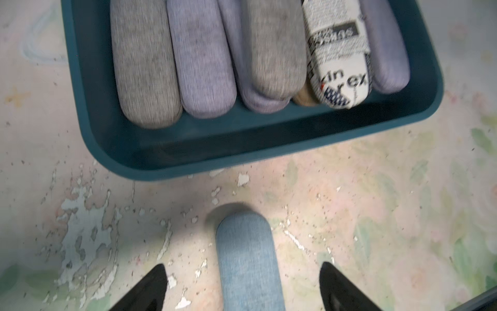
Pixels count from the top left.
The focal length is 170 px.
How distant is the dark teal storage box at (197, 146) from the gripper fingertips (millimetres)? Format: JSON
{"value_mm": 143}
